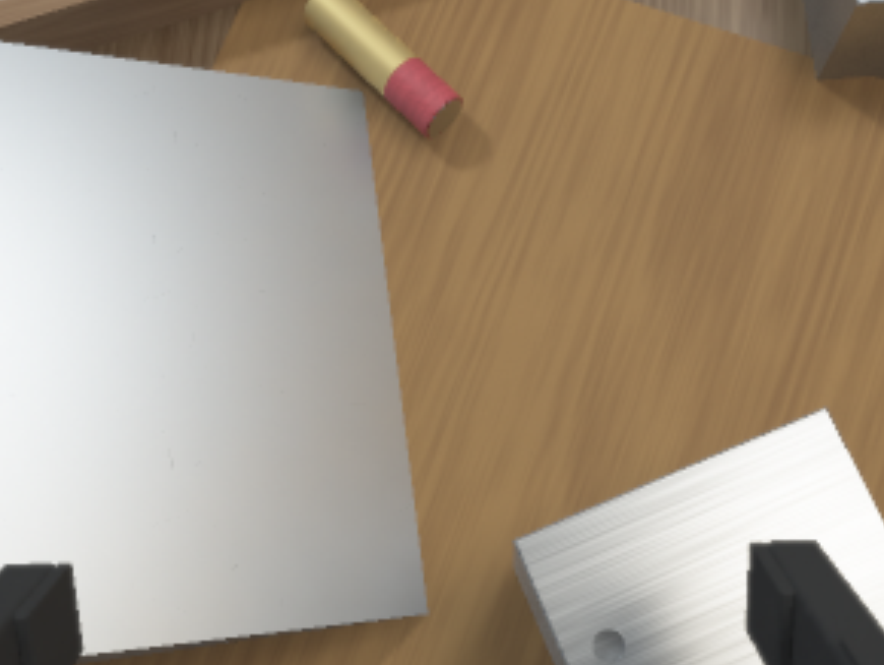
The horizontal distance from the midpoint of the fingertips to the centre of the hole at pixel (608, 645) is 3.3 centimeters.
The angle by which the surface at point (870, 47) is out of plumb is 0 deg.
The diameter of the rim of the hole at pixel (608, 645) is 0.6 centimeters.
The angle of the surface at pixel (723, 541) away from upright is 90 deg.
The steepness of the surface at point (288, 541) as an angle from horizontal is 30 deg.
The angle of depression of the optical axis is 74 deg.
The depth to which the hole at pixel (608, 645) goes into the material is 0.3 centimeters.
